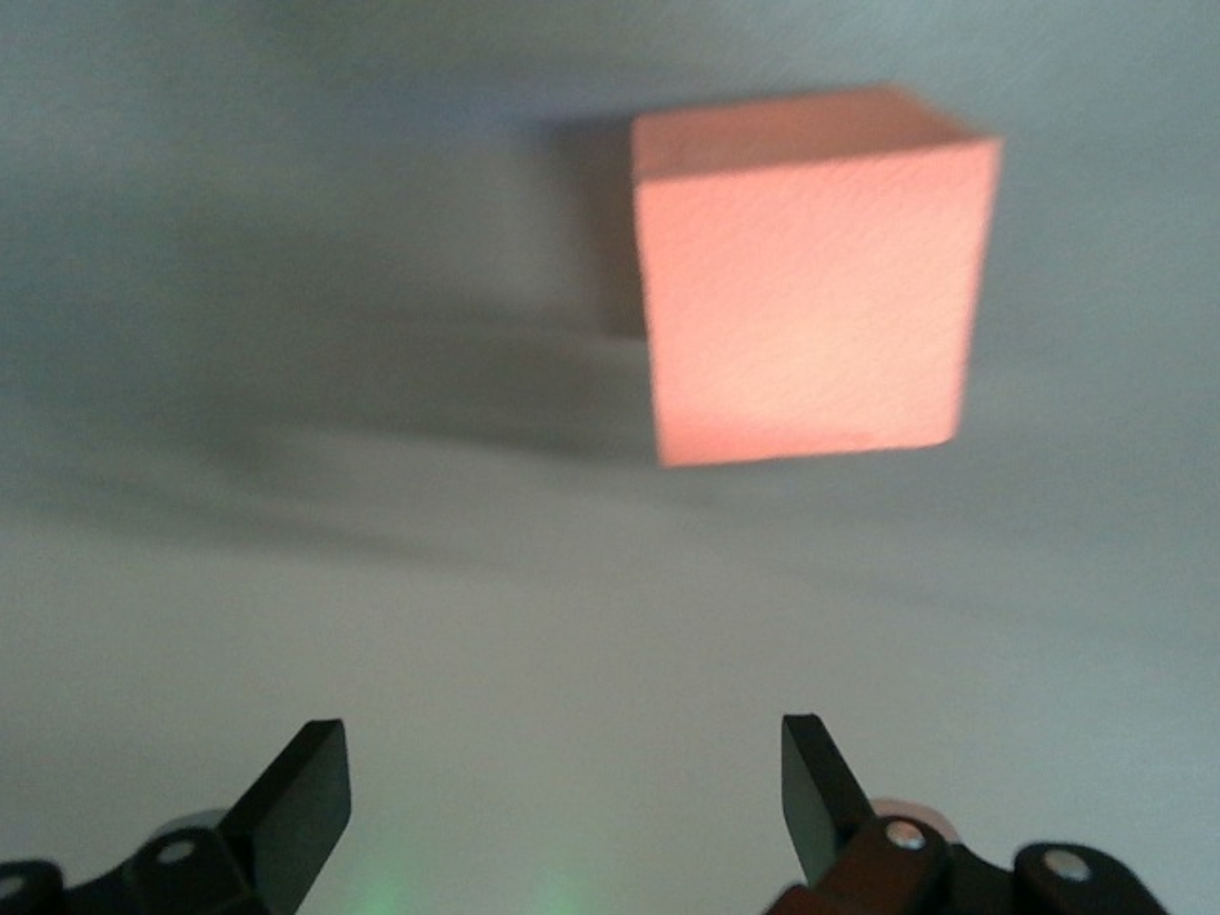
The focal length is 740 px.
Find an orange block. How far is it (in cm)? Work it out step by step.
Pixel: (811, 227)
Edge pixels: (645, 288), (981, 260)
Apparent span = sqrt((981 - 645)^2 + (288 - 260)^2) = 337 px
Real span ≈ 5.6 cm
Distance from the camera = focal length * real span / apparent span = 740 * 5.6 / 337 = 12.3 cm
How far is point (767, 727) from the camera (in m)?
0.30
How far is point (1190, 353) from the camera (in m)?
0.20
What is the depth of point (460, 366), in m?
0.21
